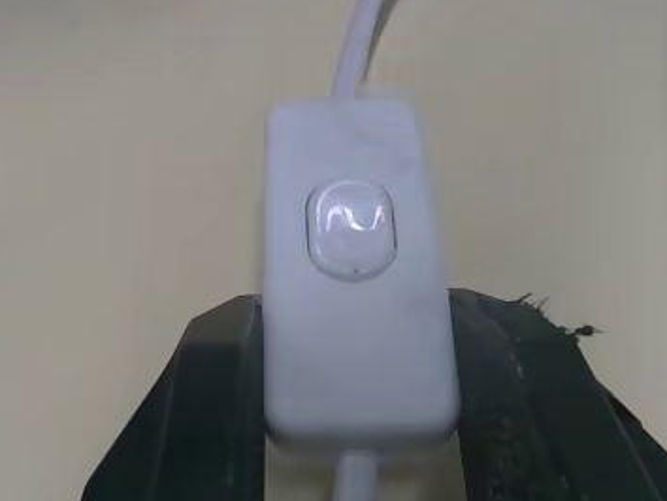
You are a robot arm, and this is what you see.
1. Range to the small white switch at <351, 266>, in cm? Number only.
8.8
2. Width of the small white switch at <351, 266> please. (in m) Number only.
0.010
